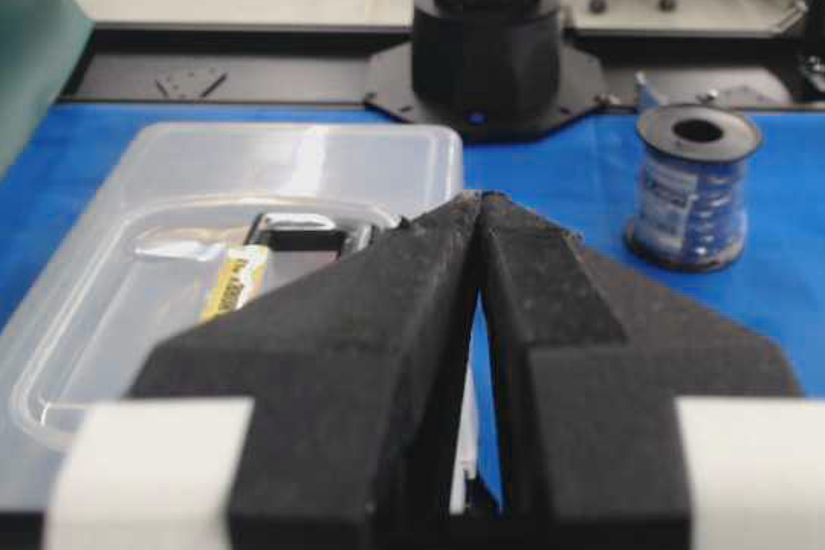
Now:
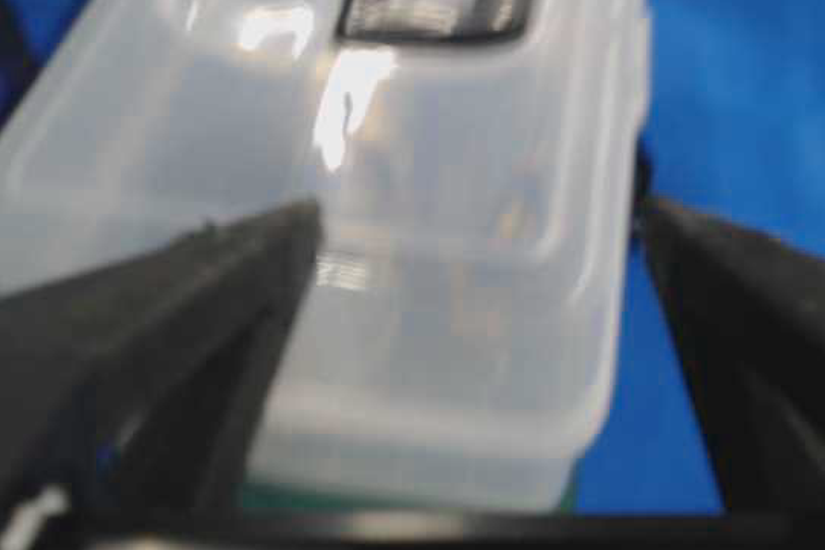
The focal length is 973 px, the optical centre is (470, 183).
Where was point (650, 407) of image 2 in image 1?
out of view
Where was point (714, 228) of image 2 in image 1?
on the gripper
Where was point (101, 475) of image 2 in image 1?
on the gripper
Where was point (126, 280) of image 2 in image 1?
on the gripper
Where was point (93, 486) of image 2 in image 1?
on the gripper
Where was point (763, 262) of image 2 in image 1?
on the gripper
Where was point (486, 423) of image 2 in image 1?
out of view
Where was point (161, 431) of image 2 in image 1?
on the gripper
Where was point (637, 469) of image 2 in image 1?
out of view
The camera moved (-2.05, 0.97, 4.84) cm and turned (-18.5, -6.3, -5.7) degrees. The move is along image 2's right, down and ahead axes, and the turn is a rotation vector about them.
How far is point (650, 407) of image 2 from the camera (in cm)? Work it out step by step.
Match in image 1: out of view, so can't triangulate
Depth by eye: about 37.7 cm
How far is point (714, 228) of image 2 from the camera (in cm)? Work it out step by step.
Match in image 1: it moves with the camera, so can't triangulate
Depth by eye: about 14.2 cm
